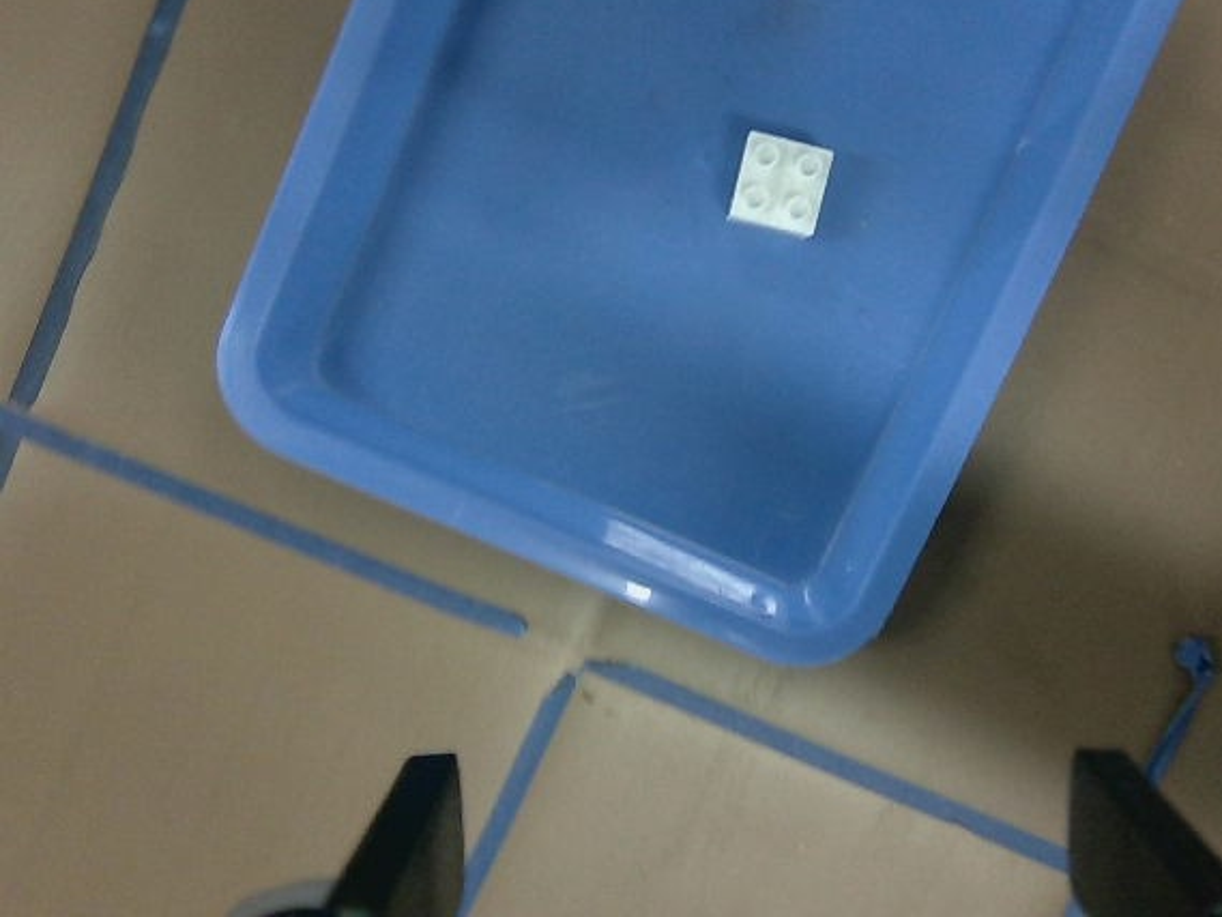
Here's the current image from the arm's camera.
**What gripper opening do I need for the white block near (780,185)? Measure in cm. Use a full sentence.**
The width across the white block near (780,185) works out to 3.2 cm.

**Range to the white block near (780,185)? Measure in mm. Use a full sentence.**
The z-distance from the camera to the white block near (780,185) is 366 mm.

